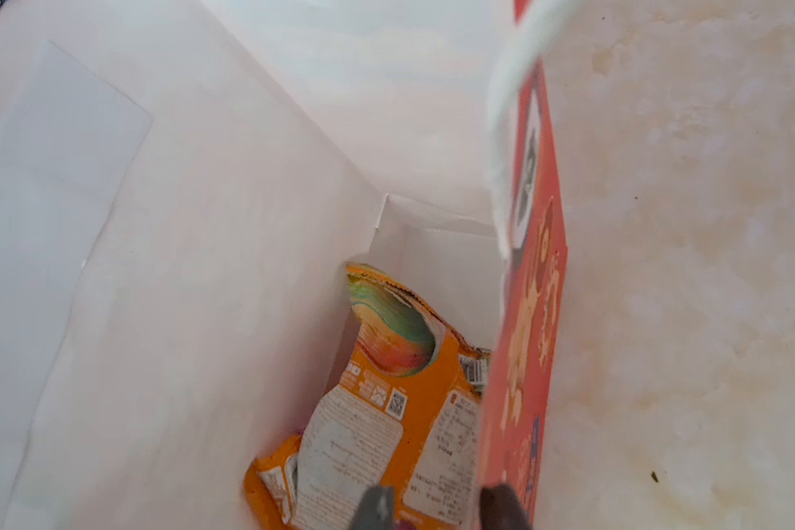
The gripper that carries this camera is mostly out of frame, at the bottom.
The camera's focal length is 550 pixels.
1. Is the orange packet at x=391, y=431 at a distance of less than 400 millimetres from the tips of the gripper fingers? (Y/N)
Y
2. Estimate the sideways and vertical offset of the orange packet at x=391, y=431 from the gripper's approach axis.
left 18 millimetres and down 136 millimetres
